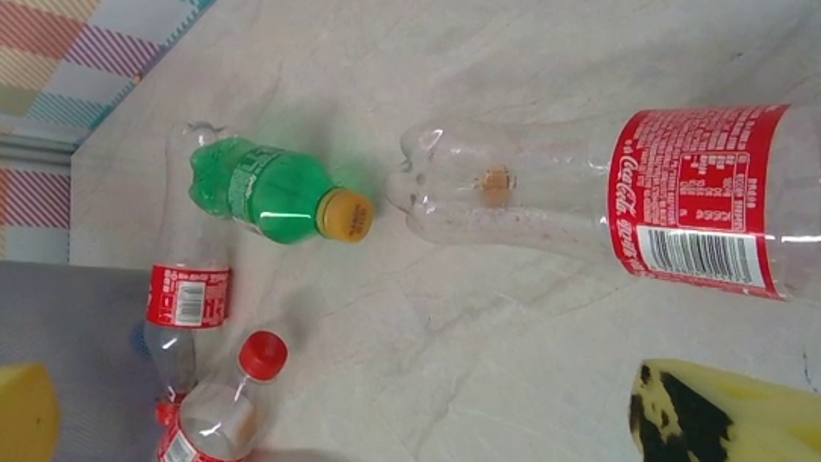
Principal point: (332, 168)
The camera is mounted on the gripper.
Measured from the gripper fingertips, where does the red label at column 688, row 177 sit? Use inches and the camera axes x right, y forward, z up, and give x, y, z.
(4.3, 3.5, 1.3)
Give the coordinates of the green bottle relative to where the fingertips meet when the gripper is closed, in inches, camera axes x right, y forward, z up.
(-1.4, 11.0, 0.9)
